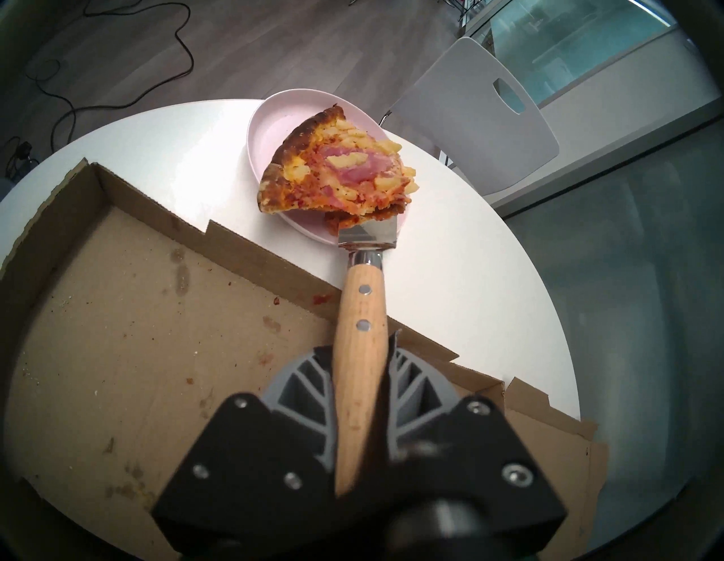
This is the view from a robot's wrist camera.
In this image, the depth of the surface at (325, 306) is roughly 0.226 metres.
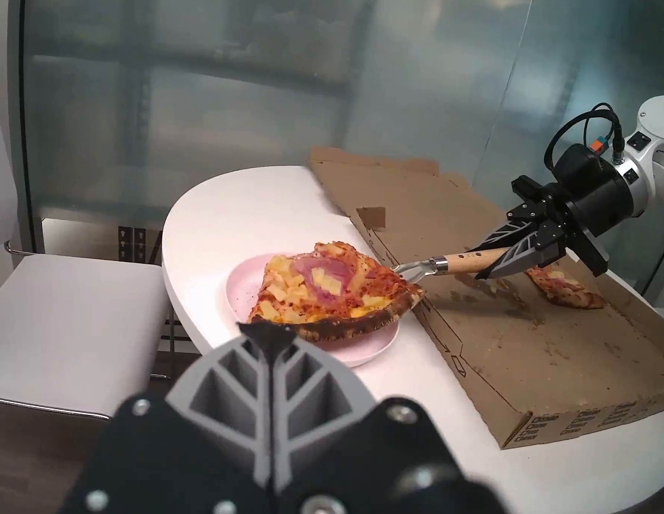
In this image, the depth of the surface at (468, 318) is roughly 0.465 metres.
